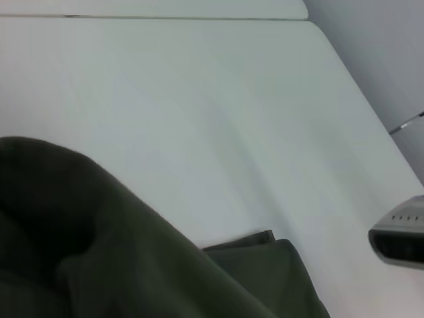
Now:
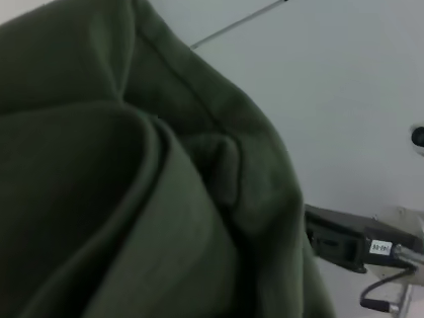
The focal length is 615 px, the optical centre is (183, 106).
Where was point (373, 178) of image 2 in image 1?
out of view
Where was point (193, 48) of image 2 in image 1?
[420, 116]
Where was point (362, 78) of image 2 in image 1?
out of view
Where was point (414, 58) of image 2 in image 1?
out of view
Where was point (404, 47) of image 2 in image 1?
out of view
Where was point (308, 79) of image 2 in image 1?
out of view
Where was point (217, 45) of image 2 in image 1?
out of view
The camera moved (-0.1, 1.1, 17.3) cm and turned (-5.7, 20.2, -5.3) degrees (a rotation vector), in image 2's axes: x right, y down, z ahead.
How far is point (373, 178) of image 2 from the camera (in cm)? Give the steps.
In image 1: out of view, so can't triangulate
Estimated depth ≈ 70.1 cm
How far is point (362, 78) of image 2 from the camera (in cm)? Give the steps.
In image 1: out of view, so can't triangulate
Estimated depth ≈ 68.3 cm
